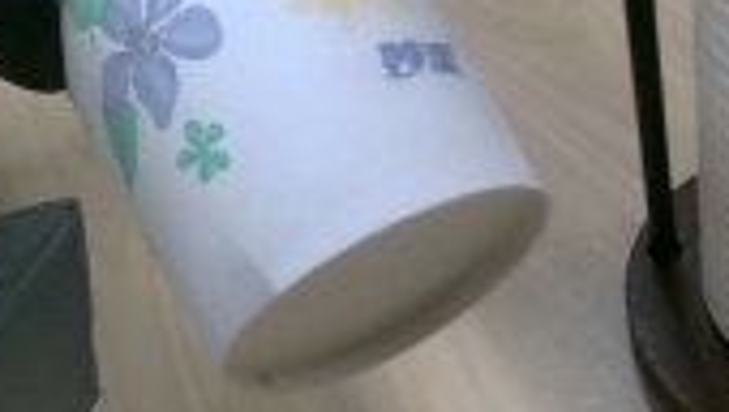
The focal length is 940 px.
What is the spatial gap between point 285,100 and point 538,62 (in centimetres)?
23.1

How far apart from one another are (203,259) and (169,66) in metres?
0.03

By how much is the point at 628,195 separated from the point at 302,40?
178 millimetres

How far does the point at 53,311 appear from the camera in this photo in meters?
0.09

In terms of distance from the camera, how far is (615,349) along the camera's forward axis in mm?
235

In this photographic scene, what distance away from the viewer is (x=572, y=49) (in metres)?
0.33

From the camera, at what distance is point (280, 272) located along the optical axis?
0.11 meters

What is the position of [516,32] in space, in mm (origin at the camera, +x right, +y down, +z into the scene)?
(57, -65, 347)

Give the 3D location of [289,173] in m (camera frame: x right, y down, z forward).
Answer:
(-0.009, -0.004, 0.113)

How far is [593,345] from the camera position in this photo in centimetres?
23.8

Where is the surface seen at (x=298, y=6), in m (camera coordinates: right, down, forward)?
(-0.008, -0.025, 0.117)

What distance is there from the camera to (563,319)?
0.25 m

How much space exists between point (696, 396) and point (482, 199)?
11.4 centimetres

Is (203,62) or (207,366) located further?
(207,366)

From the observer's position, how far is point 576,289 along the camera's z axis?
25.2 cm

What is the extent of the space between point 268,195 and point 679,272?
0.15 meters

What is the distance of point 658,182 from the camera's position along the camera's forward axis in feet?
0.73

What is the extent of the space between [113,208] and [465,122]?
242mm

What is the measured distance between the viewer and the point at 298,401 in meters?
0.25
